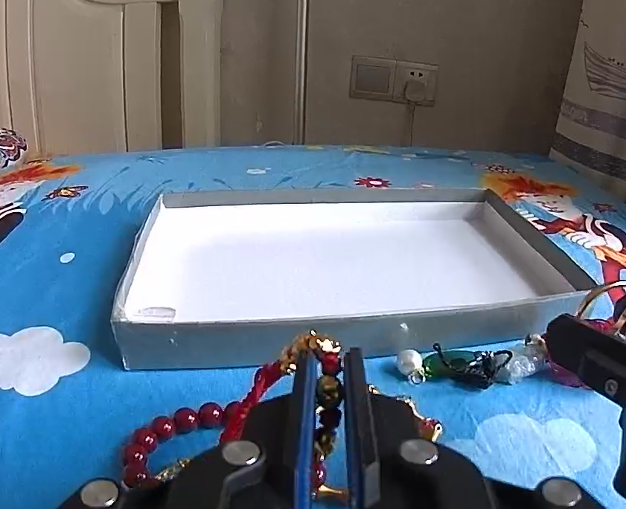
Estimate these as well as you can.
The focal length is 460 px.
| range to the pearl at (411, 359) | 23 cm |
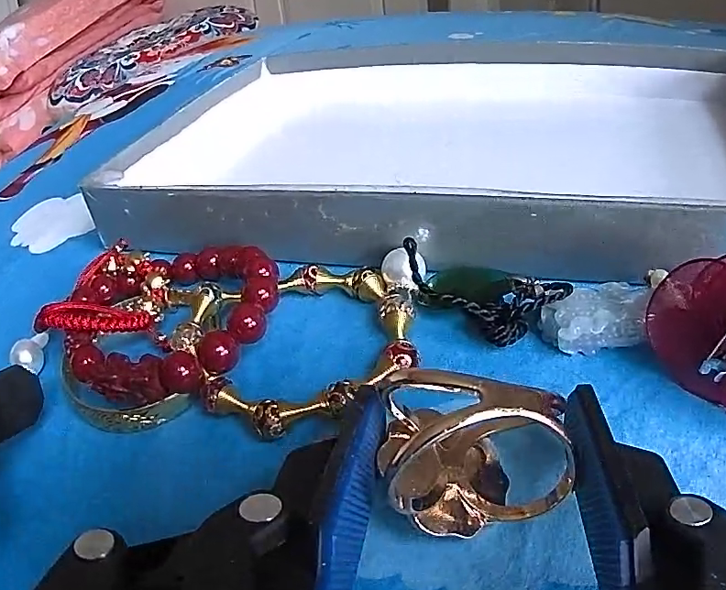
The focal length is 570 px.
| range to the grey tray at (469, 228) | 17 cm |
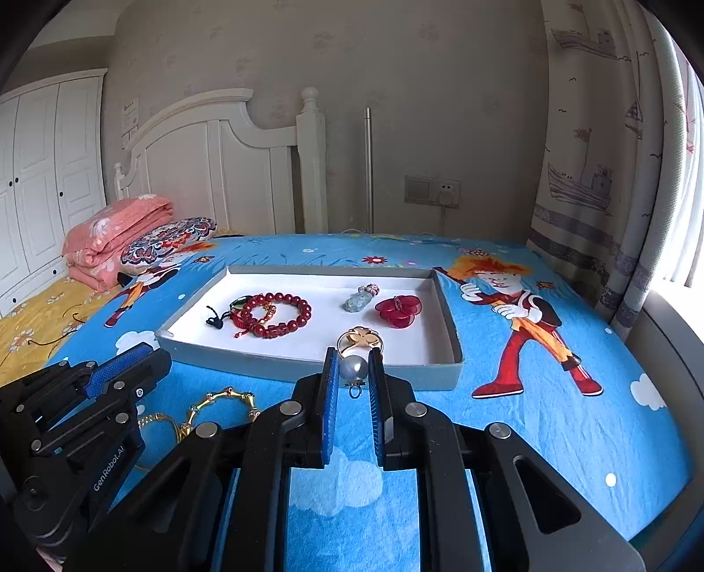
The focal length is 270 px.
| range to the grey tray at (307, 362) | 20 cm |
